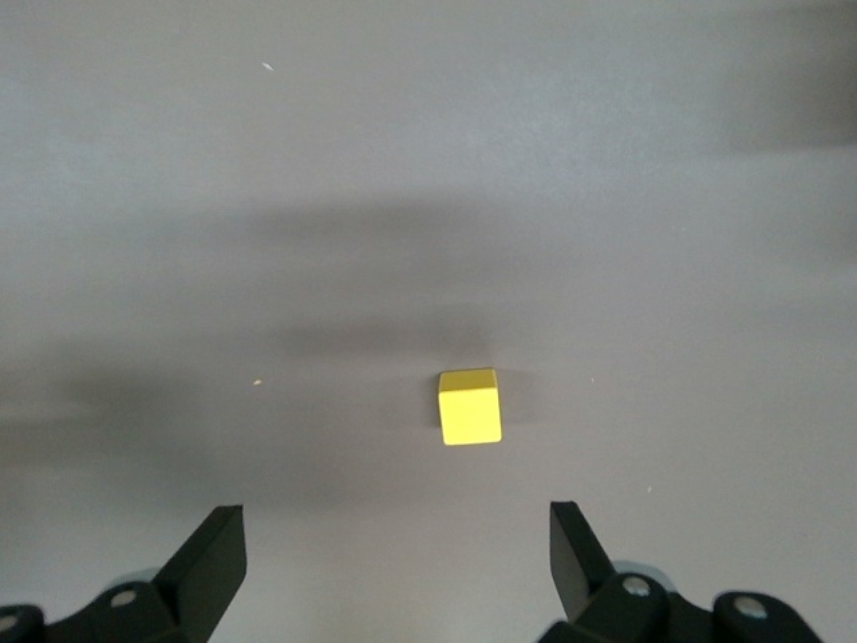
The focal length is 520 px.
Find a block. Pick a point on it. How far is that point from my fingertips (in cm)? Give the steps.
Where the fingertips would meet: at (397, 512), depth ≈ 16.4 cm
Block: at (469, 407), depth ≈ 43.9 cm
Ahead = object depth - fingertip depth = 43.9 - 16.4 = 27.5 cm
Right of the fingertips ≈ 4.3 cm
Down from the fingertips ≈ 1.2 cm
Distance = √(ahead² + right² + down²) = √(27.5² + 4.3² + 1.2²) = 27.9 cm
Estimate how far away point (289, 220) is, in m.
0.445
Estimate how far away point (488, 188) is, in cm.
42.9
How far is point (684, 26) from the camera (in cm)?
38.8
